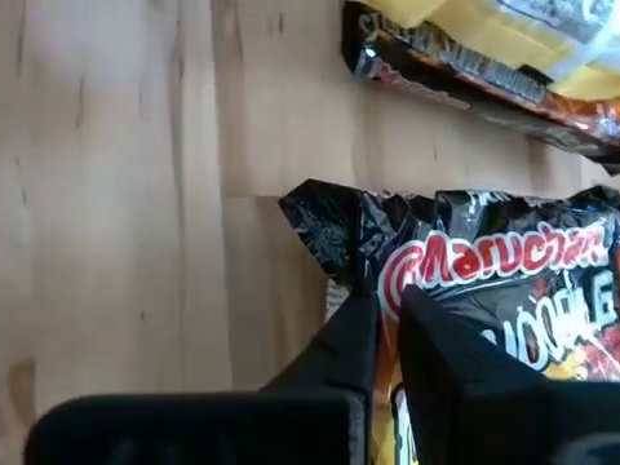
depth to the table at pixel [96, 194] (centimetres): 11
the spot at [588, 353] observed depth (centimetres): 12
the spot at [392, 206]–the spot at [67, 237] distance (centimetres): 8
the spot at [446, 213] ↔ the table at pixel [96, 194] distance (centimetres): 9
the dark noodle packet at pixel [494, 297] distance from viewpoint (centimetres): 12
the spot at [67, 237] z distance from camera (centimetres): 11
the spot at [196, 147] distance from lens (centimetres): 12
